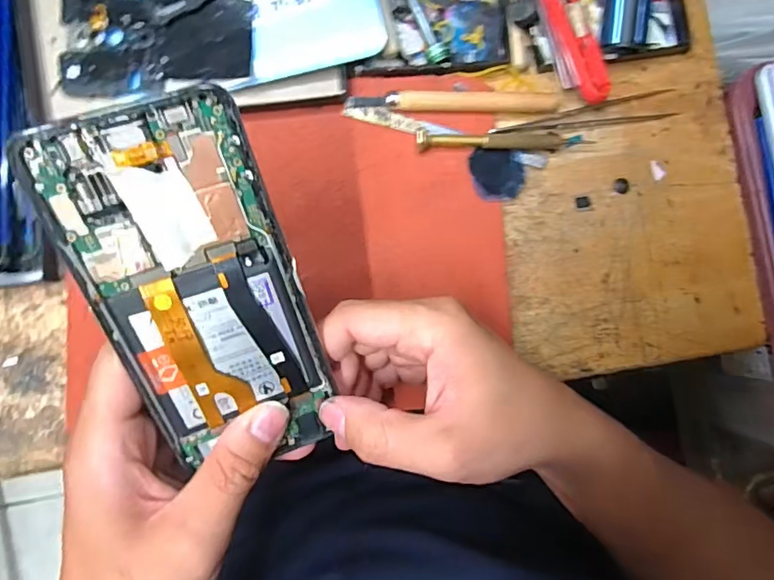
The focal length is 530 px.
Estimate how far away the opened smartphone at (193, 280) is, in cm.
21.2
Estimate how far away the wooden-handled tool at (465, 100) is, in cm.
32.9
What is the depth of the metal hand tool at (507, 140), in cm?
33.2
